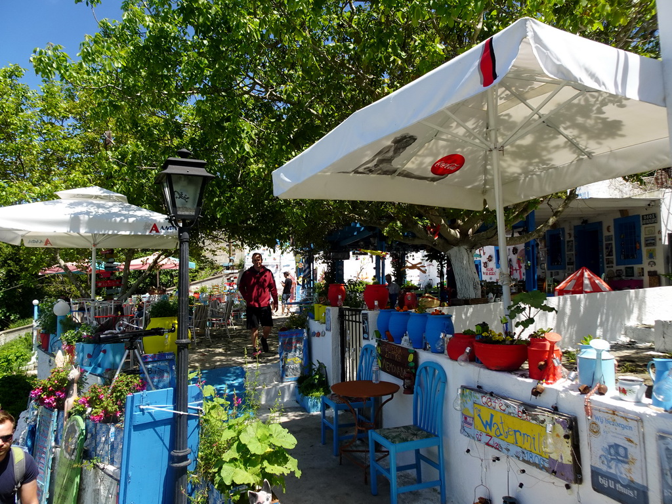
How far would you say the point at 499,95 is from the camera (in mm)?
3668

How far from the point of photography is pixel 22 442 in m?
4.80

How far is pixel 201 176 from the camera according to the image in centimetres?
328

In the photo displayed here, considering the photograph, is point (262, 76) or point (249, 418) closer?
point (249, 418)

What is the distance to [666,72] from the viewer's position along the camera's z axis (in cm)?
239

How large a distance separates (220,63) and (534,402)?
5.01 metres

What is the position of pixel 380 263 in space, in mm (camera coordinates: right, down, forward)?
(1395, 356, 13297)

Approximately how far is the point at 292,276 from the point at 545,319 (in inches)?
665

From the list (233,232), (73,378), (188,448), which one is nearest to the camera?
(188,448)

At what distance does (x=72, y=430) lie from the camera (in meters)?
3.91

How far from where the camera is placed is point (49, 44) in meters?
5.39

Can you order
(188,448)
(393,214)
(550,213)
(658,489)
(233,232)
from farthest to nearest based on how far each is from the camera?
(550,213)
(233,232)
(393,214)
(188,448)
(658,489)

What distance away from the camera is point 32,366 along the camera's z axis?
10.2 metres

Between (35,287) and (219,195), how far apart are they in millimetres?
14860

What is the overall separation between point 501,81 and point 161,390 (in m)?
3.38

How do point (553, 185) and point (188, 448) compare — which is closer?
point (188, 448)

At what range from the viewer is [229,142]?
5.38 m

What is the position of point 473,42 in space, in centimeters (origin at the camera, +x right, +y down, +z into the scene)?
(166, -253, 518)

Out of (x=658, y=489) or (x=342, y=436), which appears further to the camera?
(x=342, y=436)

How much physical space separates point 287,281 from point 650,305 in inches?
513

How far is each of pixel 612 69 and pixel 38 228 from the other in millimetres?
6366

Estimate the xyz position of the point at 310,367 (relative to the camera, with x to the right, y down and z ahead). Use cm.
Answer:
(-39, 175, 651)

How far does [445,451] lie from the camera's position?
3562mm
